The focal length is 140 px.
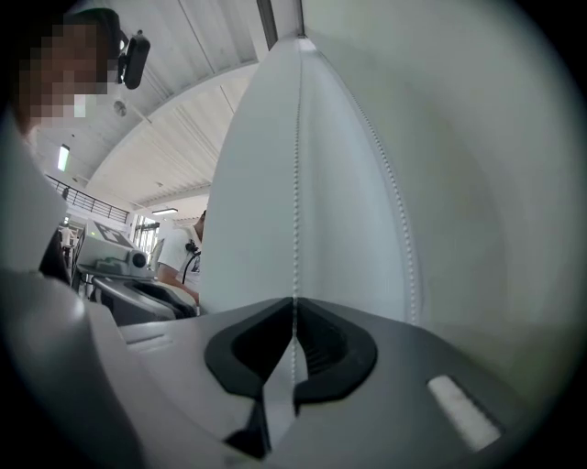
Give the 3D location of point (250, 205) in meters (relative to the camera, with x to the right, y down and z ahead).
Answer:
(-0.044, -0.027, 0.134)

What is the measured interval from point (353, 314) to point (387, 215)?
0.318 ft

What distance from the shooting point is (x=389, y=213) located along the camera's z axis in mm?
119

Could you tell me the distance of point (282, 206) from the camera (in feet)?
0.431

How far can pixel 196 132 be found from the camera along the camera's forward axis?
59.29 inches

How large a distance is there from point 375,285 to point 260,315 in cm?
10.1

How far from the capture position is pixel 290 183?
0.135m

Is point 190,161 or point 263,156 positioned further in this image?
point 190,161

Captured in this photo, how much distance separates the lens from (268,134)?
151 mm

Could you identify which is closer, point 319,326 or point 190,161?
point 319,326

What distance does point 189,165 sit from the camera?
214.5cm

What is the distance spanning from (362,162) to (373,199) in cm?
4.4

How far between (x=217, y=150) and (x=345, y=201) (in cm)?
260.2

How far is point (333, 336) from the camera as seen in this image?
63 millimetres

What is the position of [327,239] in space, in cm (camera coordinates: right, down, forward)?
(3.0, 0.7, 12.3)

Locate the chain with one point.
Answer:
(296, 183)

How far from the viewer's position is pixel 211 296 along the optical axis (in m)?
0.122
